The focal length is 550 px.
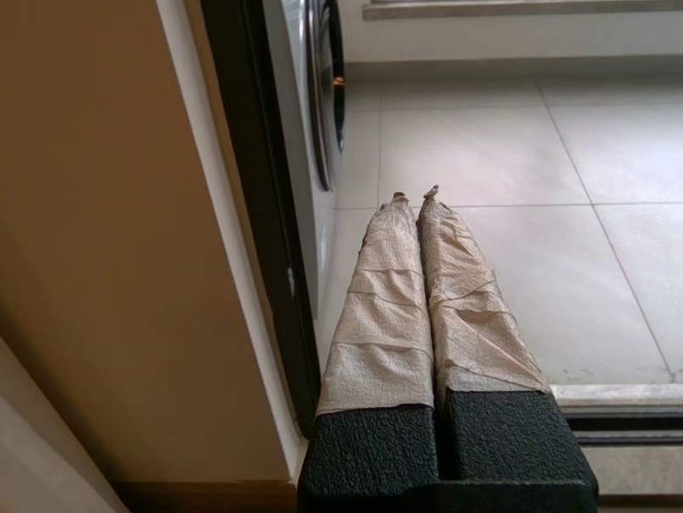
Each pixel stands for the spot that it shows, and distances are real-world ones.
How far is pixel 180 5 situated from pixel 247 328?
34.5 centimetres

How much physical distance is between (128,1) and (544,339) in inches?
42.85

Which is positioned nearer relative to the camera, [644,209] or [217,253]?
[217,253]

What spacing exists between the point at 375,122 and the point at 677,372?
3.835ft

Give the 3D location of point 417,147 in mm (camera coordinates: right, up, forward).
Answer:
(241, 347, 1751)

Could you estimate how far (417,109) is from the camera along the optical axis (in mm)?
1897

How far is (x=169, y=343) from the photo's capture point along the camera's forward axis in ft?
2.16

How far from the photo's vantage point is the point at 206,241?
1.823 feet

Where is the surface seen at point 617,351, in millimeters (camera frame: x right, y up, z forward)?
(614, -212, 1206)

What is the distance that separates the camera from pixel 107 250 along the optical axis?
22.13 inches

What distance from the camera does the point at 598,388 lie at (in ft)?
3.70

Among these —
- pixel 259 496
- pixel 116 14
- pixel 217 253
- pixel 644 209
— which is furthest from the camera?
pixel 644 209

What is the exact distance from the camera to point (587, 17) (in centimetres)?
189.1

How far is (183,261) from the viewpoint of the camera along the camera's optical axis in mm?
573

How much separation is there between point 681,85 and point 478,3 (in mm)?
789

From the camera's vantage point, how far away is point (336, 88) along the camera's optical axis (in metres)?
1.31

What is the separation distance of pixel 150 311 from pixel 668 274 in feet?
4.14

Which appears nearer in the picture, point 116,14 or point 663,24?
point 116,14

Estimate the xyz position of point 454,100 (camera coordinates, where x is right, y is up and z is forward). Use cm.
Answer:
(39.6, 54.9, 192.0)

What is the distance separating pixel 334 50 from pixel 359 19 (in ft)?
2.56

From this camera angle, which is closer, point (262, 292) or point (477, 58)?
point (262, 292)

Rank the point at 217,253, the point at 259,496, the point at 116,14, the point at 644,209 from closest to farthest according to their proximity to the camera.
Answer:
the point at 116,14 → the point at 217,253 → the point at 259,496 → the point at 644,209

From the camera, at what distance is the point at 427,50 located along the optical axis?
1.99m
